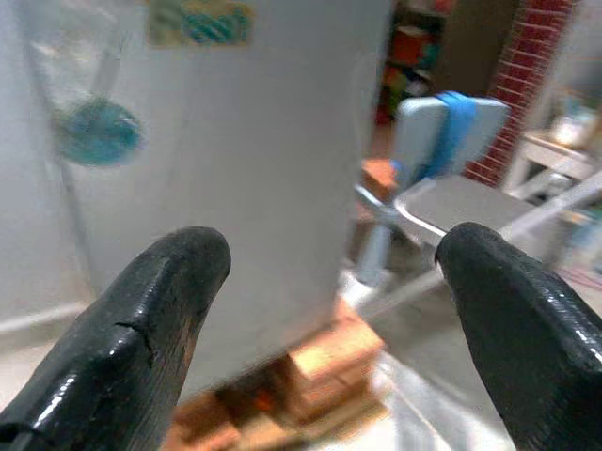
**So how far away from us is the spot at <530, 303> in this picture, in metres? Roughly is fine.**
Approximately 0.07 metres.

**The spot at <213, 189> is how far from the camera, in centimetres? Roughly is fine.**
Depth: 48 centimetres.

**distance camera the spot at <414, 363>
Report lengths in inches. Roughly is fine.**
Close to 41 inches.

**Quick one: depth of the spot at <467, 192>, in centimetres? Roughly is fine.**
I'd say 103 centimetres.

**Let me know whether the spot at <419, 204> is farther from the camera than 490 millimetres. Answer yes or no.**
Yes.

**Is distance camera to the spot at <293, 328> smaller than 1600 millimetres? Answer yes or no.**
Yes.

